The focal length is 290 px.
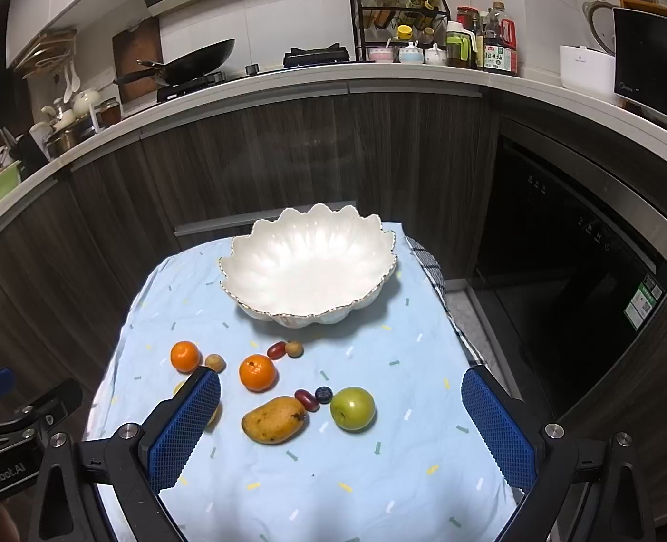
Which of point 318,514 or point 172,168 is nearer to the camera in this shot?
point 318,514

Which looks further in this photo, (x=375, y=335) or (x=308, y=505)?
(x=375, y=335)

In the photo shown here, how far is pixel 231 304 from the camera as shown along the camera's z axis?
0.470 metres

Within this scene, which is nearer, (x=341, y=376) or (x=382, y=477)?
(x=382, y=477)

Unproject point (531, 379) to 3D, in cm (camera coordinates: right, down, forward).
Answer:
(52.5, 28.4, 61.2)

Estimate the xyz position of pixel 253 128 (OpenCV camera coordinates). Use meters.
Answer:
(-0.204, -0.364, 0.665)

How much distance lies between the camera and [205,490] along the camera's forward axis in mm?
234

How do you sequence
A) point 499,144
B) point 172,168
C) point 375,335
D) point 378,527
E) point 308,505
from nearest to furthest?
point 378,527, point 308,505, point 375,335, point 499,144, point 172,168

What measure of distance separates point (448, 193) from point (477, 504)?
781 millimetres

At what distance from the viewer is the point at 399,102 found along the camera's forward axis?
2.079 feet

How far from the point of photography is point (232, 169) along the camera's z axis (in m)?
0.735

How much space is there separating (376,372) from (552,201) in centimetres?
50.2

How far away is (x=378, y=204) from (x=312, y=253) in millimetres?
357

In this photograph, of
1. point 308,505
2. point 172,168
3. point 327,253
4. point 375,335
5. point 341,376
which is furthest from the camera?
point 172,168

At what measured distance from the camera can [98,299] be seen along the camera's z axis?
0.832 m

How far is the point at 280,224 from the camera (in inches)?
21.72

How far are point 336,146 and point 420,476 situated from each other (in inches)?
28.10

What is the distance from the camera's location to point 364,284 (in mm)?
460

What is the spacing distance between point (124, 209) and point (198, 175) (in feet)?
1.015

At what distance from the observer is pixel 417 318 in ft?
1.316

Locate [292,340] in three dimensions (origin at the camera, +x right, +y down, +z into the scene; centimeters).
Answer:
(-5.8, 9.7, 40.5)

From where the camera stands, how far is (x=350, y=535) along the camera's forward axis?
196 millimetres

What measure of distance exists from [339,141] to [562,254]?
59.0 cm
